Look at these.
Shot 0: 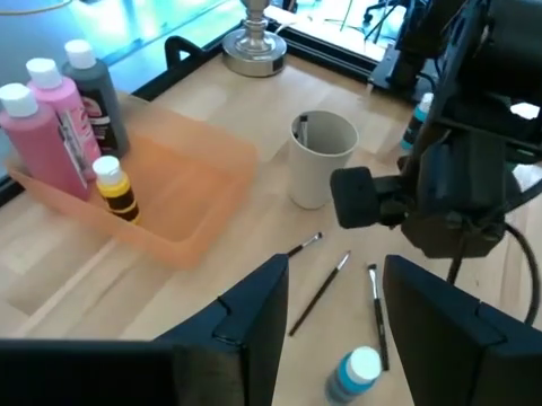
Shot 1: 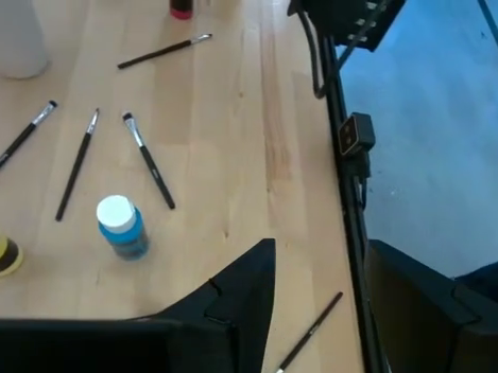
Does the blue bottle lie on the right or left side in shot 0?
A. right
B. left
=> A
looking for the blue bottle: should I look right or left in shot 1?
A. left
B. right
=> A
